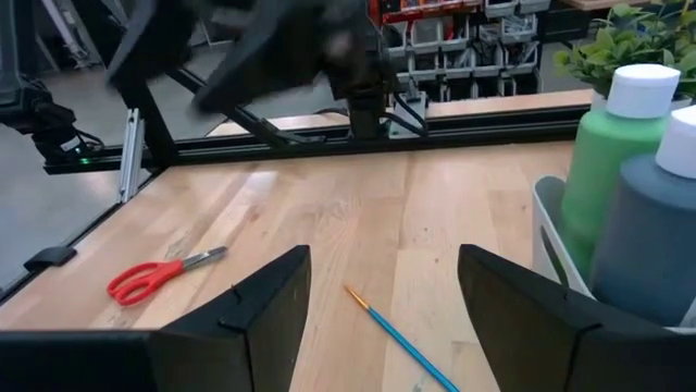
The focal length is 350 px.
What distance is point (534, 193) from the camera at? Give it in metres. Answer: 0.250 metres
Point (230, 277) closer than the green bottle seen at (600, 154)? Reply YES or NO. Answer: NO
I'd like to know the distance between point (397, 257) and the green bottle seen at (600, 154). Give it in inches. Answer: 7.4 inches
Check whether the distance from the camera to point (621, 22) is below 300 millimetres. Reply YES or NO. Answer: NO
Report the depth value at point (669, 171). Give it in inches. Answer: 5.7 inches
